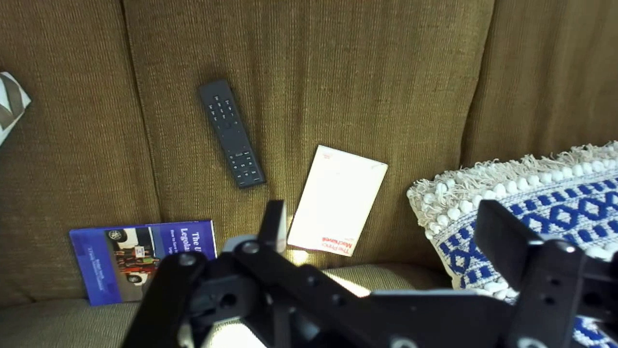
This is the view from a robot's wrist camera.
Would turning the camera right swing it toward or away from the remote control located at <215, 93>?
Away from
Suppose the camera faces due south. Is the remote control located at <215, 93> on the west or east side of the white booklet located at <346, 175>?
East
